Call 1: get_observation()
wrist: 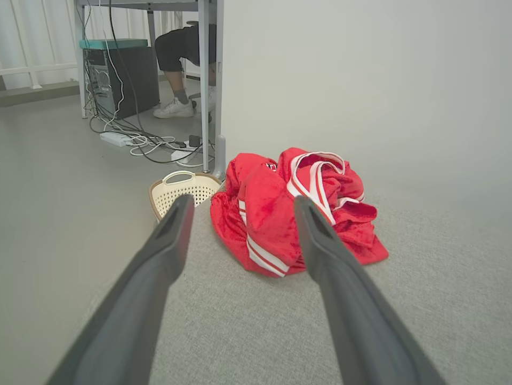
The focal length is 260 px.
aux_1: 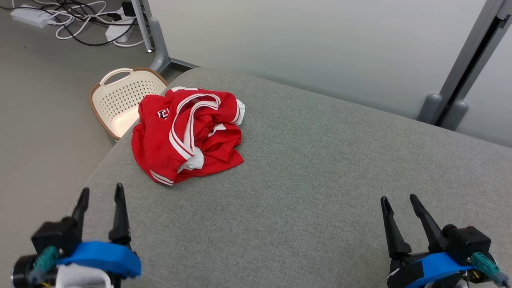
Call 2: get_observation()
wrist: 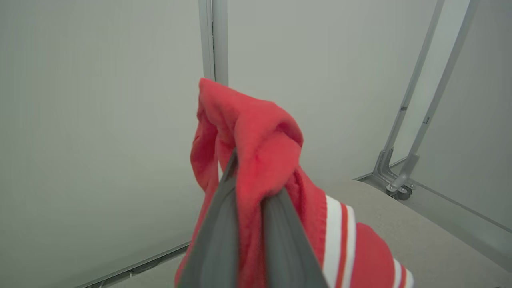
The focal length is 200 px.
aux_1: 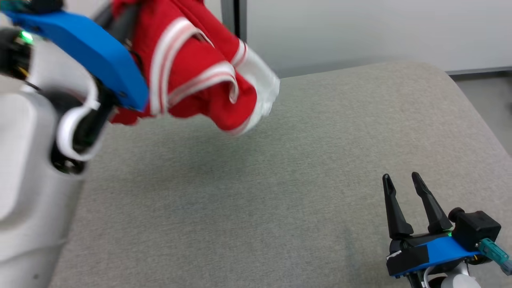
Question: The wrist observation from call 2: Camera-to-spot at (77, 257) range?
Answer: 22.2 in

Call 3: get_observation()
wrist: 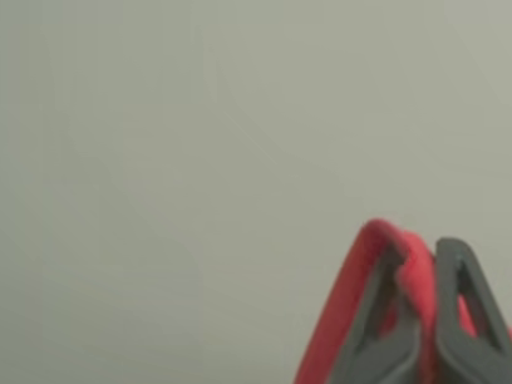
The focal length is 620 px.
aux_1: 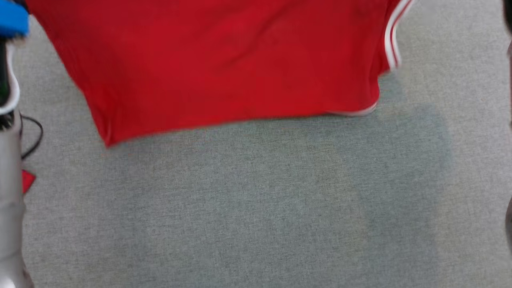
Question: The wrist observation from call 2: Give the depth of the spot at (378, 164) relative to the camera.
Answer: 45.2 in

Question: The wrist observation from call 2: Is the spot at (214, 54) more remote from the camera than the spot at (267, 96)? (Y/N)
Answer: N

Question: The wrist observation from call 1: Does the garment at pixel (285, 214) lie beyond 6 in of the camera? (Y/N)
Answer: Y

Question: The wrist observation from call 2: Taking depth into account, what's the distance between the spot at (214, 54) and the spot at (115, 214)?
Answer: 21.2 in

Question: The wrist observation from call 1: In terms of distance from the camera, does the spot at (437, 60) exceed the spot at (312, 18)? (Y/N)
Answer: N

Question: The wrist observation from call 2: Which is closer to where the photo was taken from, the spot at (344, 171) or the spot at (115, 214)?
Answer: The spot at (115, 214)

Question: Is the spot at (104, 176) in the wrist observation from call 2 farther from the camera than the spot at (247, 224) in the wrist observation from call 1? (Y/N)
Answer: Y

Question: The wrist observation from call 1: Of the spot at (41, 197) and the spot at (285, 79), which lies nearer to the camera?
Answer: The spot at (285, 79)

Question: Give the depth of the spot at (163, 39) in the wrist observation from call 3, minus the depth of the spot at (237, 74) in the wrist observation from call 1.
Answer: -17.3 in

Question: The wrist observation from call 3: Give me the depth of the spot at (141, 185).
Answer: 19.0 in

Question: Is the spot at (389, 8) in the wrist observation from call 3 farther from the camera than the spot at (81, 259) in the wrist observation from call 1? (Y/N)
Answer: N

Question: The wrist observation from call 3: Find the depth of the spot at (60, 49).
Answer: 18.1 in

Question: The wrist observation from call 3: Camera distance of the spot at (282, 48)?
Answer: 17.2 in

